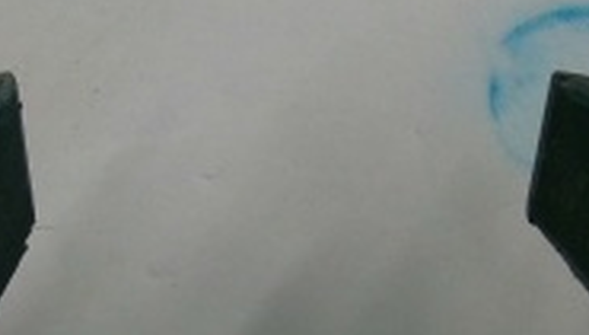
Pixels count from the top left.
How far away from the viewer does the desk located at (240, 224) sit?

14.1 centimetres

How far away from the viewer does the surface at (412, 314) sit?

12.8 centimetres

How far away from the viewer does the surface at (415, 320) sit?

12.8 centimetres

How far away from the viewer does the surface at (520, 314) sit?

12.6 centimetres

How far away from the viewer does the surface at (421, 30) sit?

16.1 centimetres

